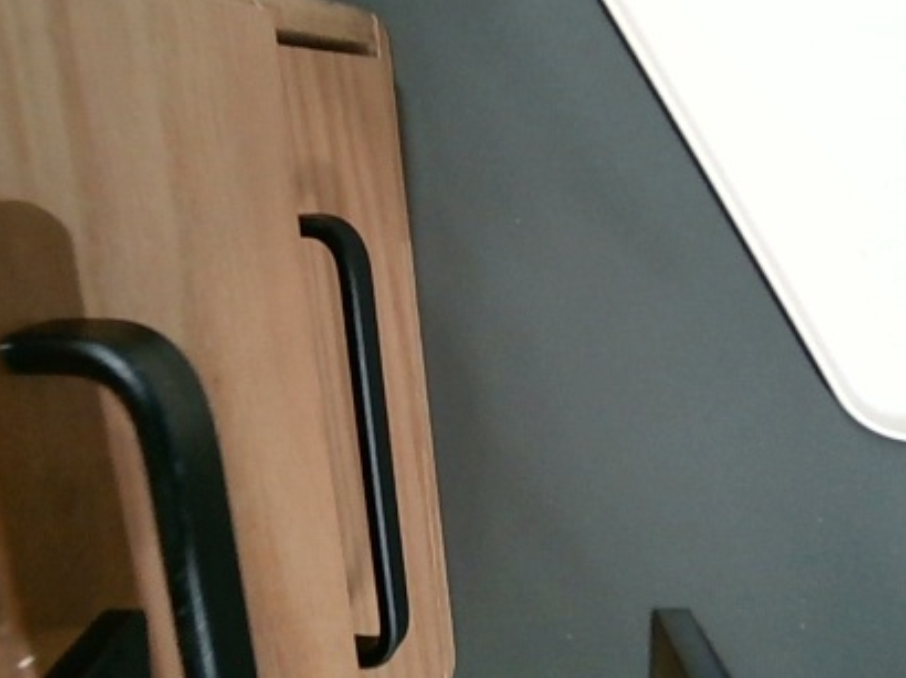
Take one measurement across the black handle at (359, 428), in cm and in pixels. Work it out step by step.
True size: about 16.4 cm
Endpoints: (331, 216), (391, 658)
Apparent size = sqrt((391 - 331)^2 + (658 - 216)^2) = 446 px
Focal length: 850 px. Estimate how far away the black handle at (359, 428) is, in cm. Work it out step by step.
Depth = focal length * true size / apparent size = 850 * 16.4 / 446 = 31.3 cm
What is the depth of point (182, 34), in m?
0.197
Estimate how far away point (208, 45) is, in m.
0.206
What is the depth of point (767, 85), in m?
0.345
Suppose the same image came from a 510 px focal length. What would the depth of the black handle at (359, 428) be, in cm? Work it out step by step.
Depth = focal length * true size / apparent size = 510 * 16.4 / 446 = 18.8 cm
